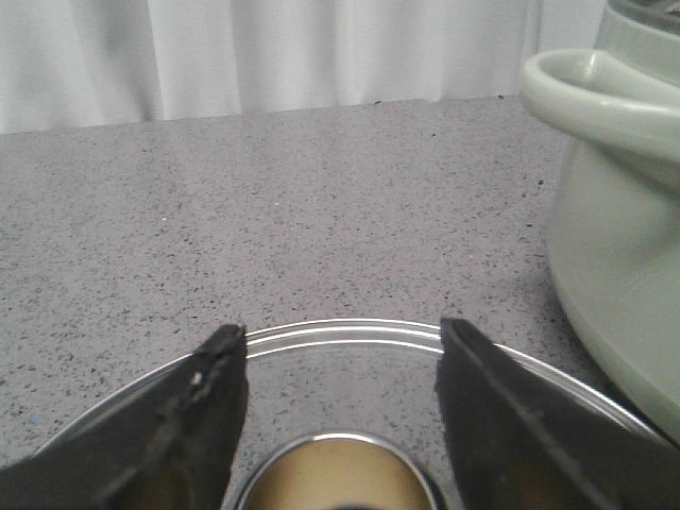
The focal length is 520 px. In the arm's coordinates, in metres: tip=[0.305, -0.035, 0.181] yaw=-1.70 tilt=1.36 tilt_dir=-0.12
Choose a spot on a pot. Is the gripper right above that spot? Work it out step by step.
Pot: at (617, 180)
Going straight down, the gripper lands at: (340, 430)
Gap right in the picture ≈ 0.087 m
Gap up in the picture ≈ 0.067 m
Picture right, in the arm's axes = (cos(yaw), sin(yaw)) = (cos(-1.70), sin(-1.70)) = (-0.129, -0.992)
Picture up, in the arm's axes = (-sin(yaw), cos(yaw)) = (0.992, -0.129)
Move = gap right × picture right + gap up × picture up = 0.087 × (-0.129, -0.992) + 0.067 × (0.992, -0.129) = (0.055, -0.095) m
Goal = tip + move = (0.305, -0.035) + (0.055, -0.095) = (0.360, -0.130) m
Length of the move = √(0.055² + (-0.095)²) = 0.110 m
Lined up (within 0.02 m)? 0.110 ≥ 0.02, so no
